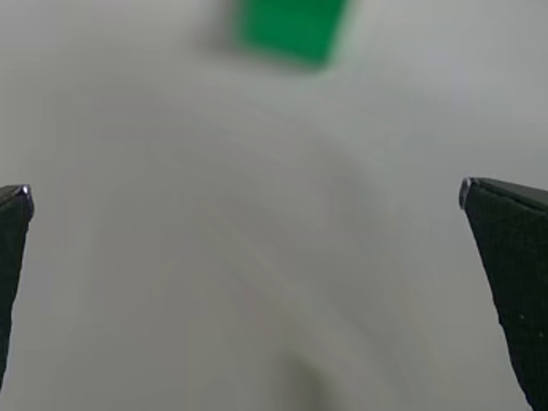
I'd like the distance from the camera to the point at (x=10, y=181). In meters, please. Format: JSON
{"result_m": 0.141}
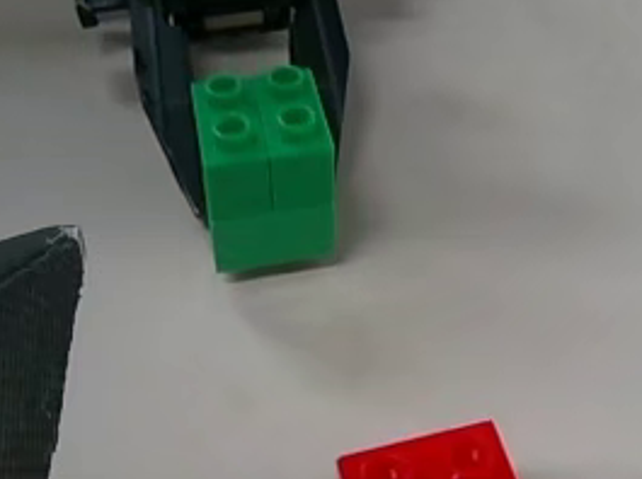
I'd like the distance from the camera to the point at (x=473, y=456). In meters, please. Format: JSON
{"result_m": 0.181}
